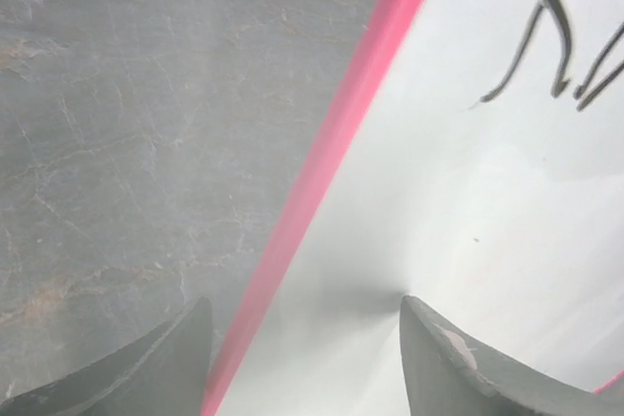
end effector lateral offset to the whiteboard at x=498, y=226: 5.9 centimeters right
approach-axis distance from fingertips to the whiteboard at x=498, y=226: 1.7 centimeters
